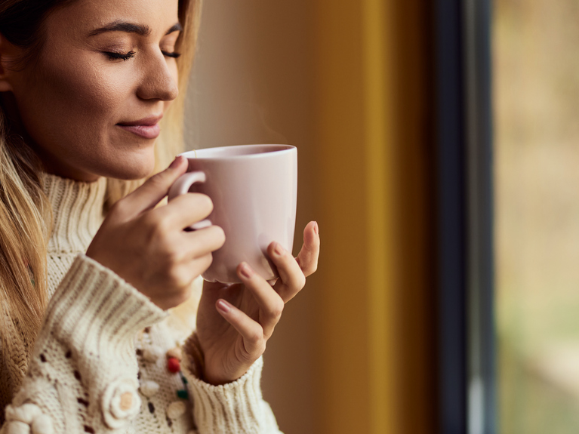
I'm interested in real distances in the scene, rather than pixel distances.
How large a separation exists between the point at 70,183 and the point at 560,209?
82 centimetres

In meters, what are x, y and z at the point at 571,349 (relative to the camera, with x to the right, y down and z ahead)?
(0.47, 0.22, 1.24)

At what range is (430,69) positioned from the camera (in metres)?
1.37

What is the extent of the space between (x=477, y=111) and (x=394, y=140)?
0.53 ft

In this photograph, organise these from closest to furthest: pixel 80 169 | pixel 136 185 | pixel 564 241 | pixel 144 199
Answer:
pixel 144 199 < pixel 80 169 < pixel 136 185 < pixel 564 241

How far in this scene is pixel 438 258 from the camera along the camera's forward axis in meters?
1.39

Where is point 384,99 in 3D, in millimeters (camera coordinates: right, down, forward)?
(183, -228, 1366)

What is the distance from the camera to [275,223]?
2.08 feet

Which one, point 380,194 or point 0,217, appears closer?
point 0,217

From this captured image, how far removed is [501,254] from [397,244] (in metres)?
0.19

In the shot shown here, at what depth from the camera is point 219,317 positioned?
2.63ft

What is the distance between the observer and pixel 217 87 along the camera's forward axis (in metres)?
1.52

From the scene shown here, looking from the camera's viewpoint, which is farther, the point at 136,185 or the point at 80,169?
the point at 136,185

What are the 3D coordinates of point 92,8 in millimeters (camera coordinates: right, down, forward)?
(-204, -216, 701)

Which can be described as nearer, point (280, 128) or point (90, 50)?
point (90, 50)

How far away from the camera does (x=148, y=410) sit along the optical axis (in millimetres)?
785

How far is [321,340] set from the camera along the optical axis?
1613 mm

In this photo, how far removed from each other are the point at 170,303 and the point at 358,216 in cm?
85

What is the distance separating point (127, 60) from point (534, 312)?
0.90 metres

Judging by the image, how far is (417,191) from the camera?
1399 millimetres

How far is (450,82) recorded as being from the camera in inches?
53.2

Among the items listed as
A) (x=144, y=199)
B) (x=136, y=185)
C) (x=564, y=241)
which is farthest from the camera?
(x=564, y=241)

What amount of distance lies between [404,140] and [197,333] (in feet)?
2.34
